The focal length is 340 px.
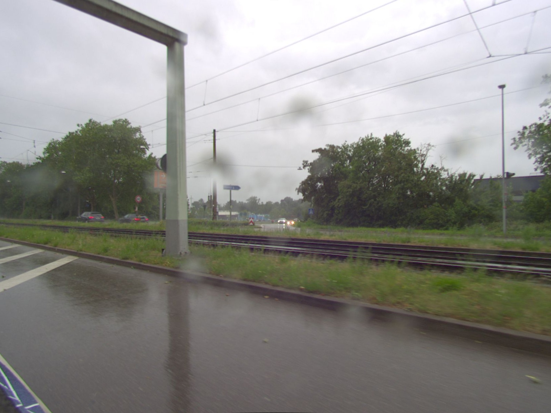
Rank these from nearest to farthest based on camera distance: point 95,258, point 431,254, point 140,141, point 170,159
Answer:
point 170,159, point 95,258, point 431,254, point 140,141

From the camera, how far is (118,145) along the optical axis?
63.8 metres

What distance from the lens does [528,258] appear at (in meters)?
9.86

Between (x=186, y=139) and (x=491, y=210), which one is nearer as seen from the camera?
(x=186, y=139)

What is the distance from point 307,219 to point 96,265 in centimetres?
5227

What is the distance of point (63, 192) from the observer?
237 ft

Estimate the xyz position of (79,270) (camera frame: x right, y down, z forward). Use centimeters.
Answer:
(-676, 214, 1185)

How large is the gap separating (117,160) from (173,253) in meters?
57.0

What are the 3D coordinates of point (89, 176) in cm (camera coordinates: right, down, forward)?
(-3230, -518, 5983)

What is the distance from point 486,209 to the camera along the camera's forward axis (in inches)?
1269

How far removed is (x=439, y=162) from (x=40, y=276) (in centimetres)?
4075

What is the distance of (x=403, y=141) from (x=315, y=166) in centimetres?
1238

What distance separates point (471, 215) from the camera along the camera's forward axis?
32.8 meters

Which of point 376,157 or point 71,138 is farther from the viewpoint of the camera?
point 71,138

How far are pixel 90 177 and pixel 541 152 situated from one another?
62.5 metres

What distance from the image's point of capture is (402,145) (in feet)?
139

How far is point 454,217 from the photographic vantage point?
32.1 meters

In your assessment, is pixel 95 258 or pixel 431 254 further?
pixel 431 254

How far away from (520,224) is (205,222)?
37.5m

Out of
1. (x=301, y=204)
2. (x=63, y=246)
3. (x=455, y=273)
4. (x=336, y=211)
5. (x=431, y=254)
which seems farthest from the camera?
(x=301, y=204)

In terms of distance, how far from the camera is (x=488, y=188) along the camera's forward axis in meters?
34.9

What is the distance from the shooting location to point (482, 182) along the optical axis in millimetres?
35513

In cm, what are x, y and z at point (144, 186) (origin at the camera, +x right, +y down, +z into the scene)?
(-2486, -369, 6548)
